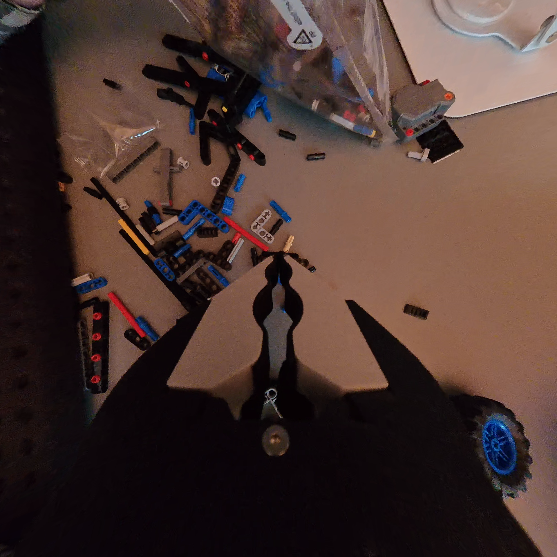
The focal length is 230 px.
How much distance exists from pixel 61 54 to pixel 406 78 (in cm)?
33.9

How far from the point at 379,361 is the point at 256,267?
2.70 inches

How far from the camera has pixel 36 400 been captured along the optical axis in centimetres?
16.6

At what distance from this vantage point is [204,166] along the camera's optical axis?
8.47 inches

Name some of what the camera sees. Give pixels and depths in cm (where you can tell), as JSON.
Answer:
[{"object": "blue-rimmed wheel", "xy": [499, 446], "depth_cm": 15.5}, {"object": "black beam", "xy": [304, 262]}, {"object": "small clear bag", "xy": [114, 141]}, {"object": "tan pin", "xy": [288, 242], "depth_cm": 19.9}, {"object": "grey block", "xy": [422, 105], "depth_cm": 19.7}]

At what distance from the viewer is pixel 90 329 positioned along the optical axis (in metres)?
0.194

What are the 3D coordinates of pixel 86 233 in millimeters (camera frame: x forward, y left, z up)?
(206, 169, 39)

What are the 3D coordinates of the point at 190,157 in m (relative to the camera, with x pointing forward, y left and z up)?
(0.216, 0.081, 0.112)

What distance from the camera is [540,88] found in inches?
8.66

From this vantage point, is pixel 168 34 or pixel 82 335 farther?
pixel 168 34

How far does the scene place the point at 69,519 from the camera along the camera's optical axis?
4.1 cm

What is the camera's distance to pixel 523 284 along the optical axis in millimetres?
198

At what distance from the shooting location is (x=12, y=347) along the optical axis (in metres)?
0.170

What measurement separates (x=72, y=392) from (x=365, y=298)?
0.786ft

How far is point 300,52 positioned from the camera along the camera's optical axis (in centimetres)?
14.7

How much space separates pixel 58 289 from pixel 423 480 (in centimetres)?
24.7
